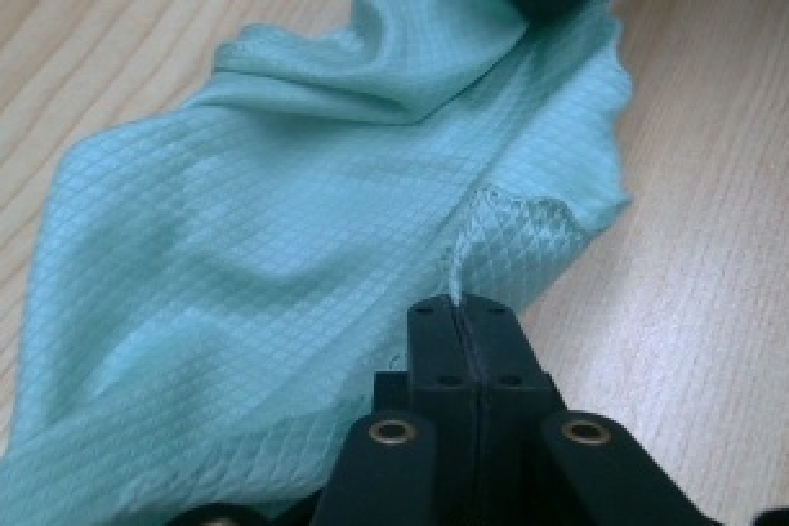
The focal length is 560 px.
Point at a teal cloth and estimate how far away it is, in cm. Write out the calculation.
Position in the image: (382, 168)
Opposite edges: (11, 443), (618, 29)
Apparent size = √((618 − 11)² + (443 − 29)²) = 735 px
Actual size ≈ 14.9 cm
Depth = focal length × actual size ÷ apparent size = 560 × 14.9 ÷ 735 = 11.4 cm
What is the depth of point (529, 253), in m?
0.108
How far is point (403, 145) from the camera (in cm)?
13.0
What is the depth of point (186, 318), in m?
0.105
